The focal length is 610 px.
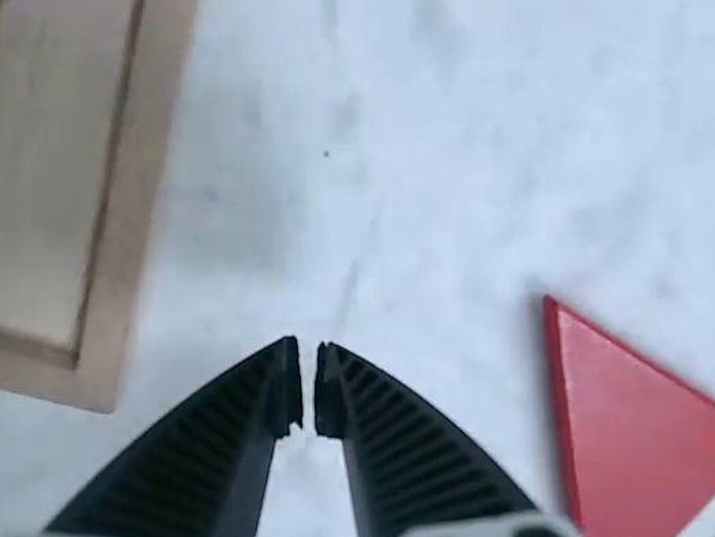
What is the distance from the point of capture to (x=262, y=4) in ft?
0.415

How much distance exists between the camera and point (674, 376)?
0.147 meters

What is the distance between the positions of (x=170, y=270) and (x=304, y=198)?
0.036 meters

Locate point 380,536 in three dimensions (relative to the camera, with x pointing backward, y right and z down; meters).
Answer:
(-0.081, 0.003, 0.035)

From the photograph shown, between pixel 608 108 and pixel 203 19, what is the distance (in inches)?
3.46

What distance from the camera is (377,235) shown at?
0.464ft

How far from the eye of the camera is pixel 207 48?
0.422 feet

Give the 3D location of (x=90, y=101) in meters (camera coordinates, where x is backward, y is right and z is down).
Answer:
(-0.130, -0.057, -0.035)

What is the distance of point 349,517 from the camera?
0.163 metres

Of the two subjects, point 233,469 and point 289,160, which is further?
point 289,160

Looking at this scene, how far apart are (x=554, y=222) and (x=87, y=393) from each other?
0.381ft

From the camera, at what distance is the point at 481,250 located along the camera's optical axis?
0.143m

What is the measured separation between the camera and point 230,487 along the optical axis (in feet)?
0.292

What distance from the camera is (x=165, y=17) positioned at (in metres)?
0.121

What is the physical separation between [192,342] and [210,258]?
22 mm

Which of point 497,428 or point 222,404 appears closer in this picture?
point 222,404
